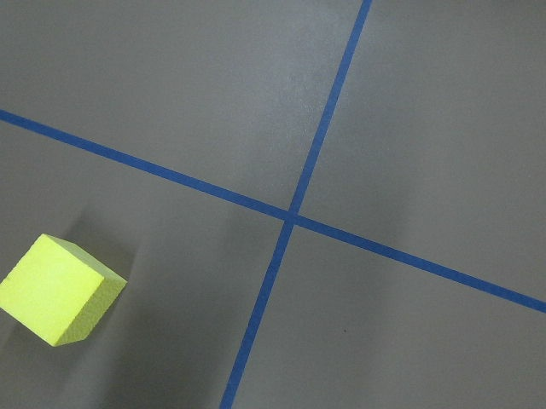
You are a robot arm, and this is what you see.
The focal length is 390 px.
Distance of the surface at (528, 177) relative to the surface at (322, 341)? 10.8 inches
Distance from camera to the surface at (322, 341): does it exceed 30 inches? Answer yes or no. No
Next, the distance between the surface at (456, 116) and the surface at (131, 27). Roughly 14.1 inches.
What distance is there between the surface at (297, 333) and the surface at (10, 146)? My estimate is 12.8 inches.
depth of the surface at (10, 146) I'd estimate 14.9 inches.
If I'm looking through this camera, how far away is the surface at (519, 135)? That's 16.5 inches.
